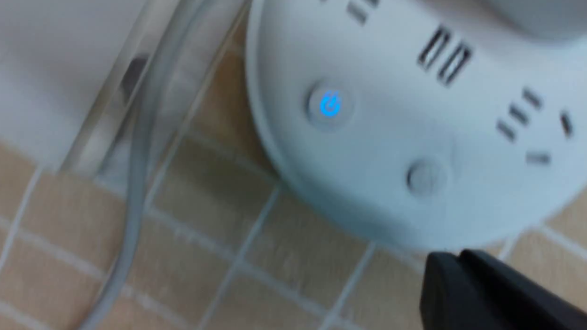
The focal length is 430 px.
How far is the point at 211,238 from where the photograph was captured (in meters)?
0.192

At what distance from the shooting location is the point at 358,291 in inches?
7.67

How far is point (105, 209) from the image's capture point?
19.1cm

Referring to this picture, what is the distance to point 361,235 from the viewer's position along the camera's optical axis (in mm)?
165

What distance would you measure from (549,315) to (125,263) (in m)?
0.168

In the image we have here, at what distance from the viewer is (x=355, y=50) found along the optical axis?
154mm

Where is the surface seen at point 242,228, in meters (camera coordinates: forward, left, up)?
(0.191, 0.023, -0.029)

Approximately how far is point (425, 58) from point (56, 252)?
0.179 m

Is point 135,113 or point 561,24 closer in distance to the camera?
point 561,24

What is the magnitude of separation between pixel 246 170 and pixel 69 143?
0.069 m

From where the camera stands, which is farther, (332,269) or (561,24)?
(332,269)

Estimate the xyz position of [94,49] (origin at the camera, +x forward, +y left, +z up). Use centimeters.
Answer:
(15.4, 7.2, 4.2)

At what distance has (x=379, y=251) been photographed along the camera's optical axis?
19.1 cm

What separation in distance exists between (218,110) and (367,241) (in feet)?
0.286

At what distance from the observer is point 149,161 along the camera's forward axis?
0.185 m

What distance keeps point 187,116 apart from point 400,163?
9.0 centimetres

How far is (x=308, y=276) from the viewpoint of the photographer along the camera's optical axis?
0.194 metres

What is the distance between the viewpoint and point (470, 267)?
0.361ft

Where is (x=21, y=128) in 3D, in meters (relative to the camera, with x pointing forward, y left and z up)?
(0.151, 0.097, 0.013)

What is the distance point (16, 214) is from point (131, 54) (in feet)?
0.315
